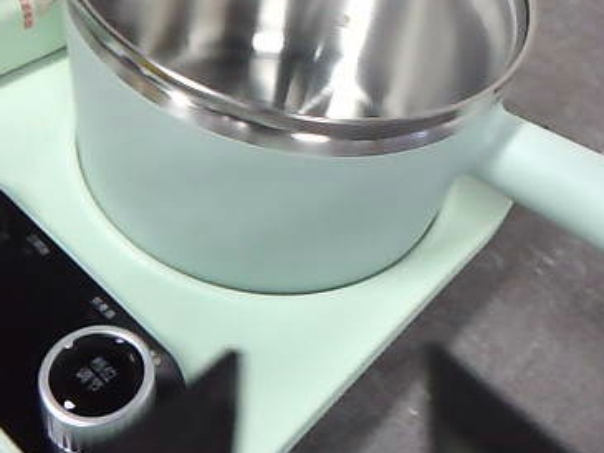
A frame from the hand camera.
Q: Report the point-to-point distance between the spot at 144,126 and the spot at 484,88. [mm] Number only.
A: 108
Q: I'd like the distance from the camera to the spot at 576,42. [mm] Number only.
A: 497
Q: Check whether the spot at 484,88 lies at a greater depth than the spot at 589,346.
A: no
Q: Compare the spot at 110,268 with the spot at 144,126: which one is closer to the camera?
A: spot at 144,126
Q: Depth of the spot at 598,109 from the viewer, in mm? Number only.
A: 456
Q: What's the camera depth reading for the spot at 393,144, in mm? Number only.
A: 215
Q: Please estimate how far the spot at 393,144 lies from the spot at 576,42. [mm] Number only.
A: 340
